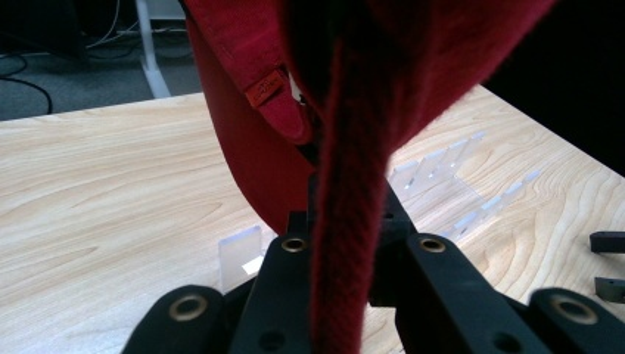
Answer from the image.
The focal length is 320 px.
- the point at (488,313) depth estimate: 5.4 cm
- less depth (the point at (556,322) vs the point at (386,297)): the point at (556,322)
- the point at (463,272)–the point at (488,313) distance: 1.2 cm
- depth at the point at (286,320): 5.4 cm
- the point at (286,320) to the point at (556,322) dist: 4.6 cm
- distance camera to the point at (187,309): 6.1 cm
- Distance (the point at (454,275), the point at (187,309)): 5.3 cm
